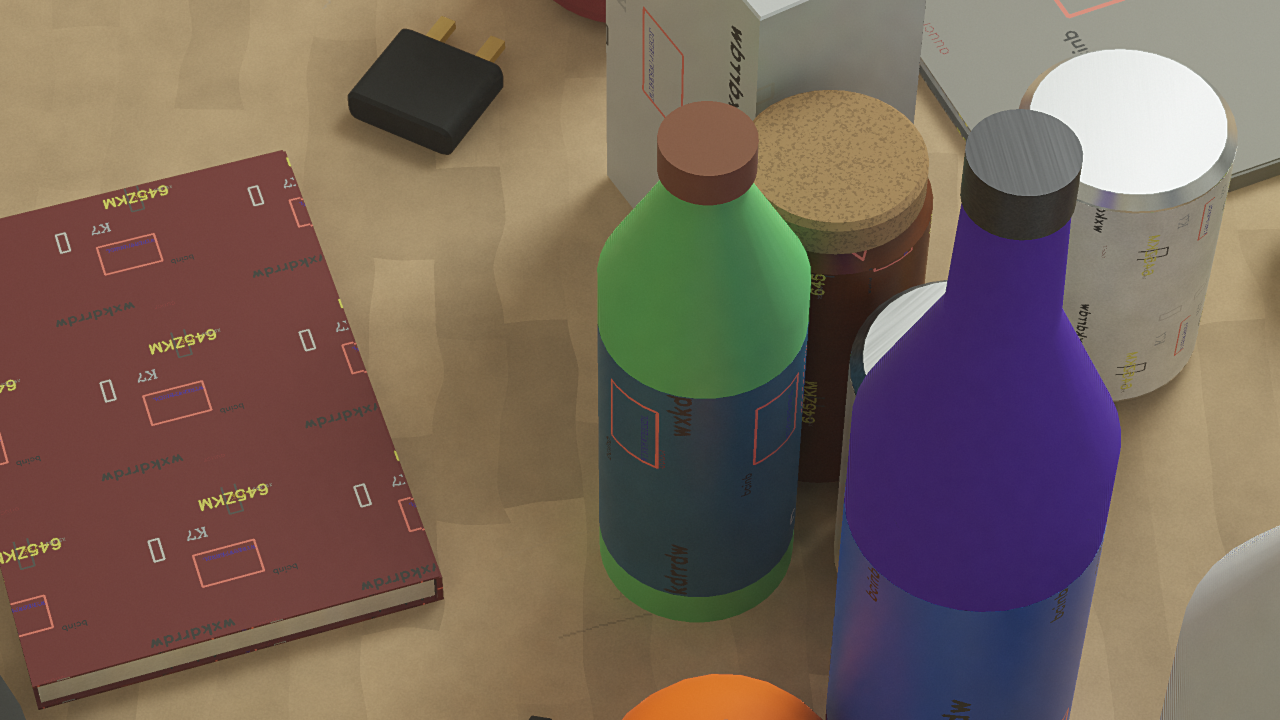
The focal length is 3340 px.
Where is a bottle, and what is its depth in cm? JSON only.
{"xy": [979, 465], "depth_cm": 90.6}
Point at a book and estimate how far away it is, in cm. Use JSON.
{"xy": [188, 435], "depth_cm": 115.3}
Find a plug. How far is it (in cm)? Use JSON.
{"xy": [428, 87], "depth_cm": 125.6}
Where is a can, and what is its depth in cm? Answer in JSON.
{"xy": [1140, 207], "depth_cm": 109.7}
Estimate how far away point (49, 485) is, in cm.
113.9
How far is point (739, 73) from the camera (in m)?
1.09
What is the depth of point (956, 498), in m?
0.91
